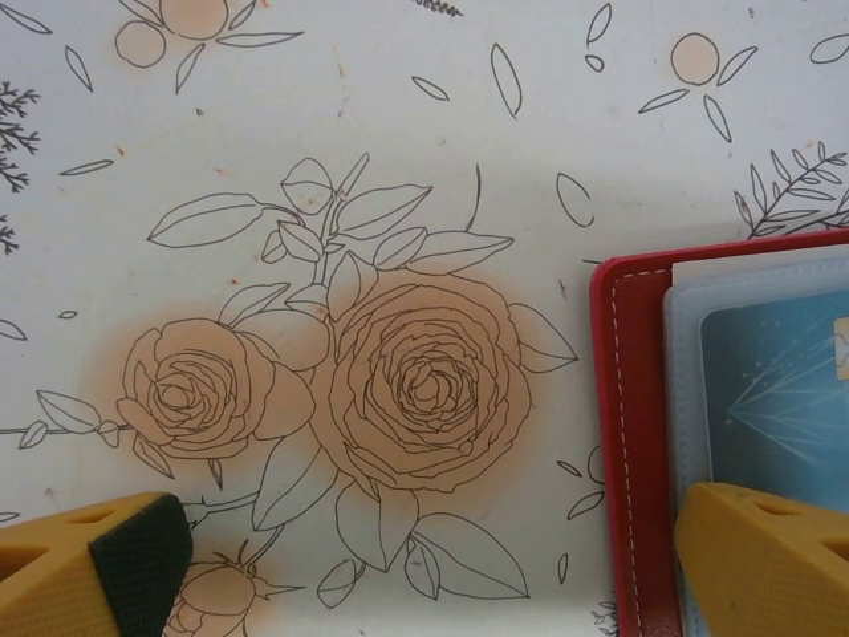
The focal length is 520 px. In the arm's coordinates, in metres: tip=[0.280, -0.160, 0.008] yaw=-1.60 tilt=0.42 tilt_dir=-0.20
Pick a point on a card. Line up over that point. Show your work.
Card: at (774, 354)
Spot straight below the gripper: (427, 504)
Offset right in the image ≈ 0.060 m
Offset up in the image ≈ 0.028 m
Image right, in the arm's axes = (cos(yaw), sin(yaw)) = (cos(-1.60), sin(-1.60)) = (-0.029, -1.000)
Image up, in the arm's axes = (-sin(yaw), cos(yaw)) = (1.000, -0.029)
Move = offset right × image right + offset up × image up = 0.060 × (-0.029, -1.000) + 0.028 × (1.000, -0.029) = (0.026, -0.061) m
New position = tip + move = (0.280, -0.160) + (0.026, -0.061) = (0.306, -0.221) m
Distance to move = √(0.026² + (-0.061)²) = 0.066 m
Lined up to begin with (within 0.02 m)? 0.066 ≥ 0.02, so no
